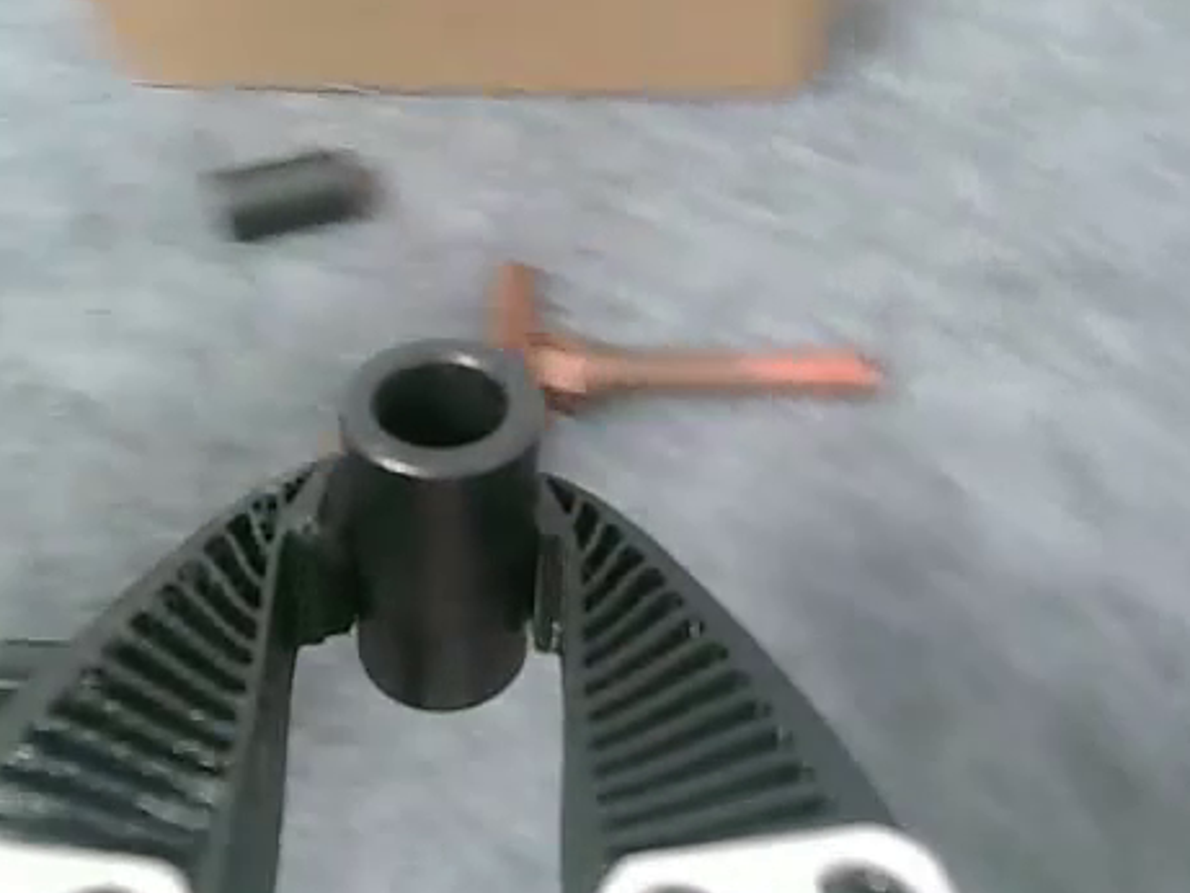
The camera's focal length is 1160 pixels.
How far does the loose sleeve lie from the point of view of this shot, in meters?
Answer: Its depth is about 0.286 metres.
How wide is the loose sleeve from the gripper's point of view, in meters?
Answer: Maybe 0.019 metres.
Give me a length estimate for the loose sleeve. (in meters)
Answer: Approximately 0.038 metres.
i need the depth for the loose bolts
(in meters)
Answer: Roughly 0.257 metres.
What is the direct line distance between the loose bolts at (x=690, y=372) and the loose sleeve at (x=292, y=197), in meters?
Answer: ~0.106 metres
